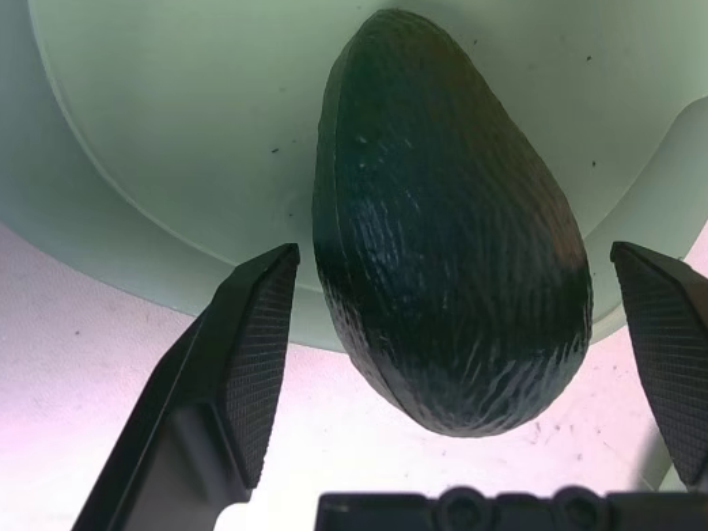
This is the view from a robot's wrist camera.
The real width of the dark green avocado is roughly 53 millimetres.
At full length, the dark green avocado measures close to 80 millimetres.
